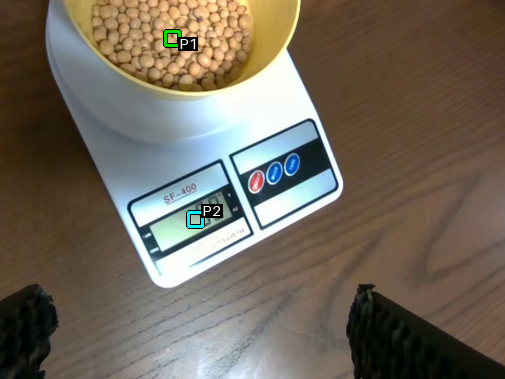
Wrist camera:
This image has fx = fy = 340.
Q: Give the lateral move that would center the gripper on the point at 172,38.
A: left 0.020 m
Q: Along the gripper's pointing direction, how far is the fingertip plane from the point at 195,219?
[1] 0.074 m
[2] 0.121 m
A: 2
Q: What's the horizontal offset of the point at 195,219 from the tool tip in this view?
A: left 0.007 m
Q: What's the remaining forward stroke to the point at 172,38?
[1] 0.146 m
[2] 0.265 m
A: 1
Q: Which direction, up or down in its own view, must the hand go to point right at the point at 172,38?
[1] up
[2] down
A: 1
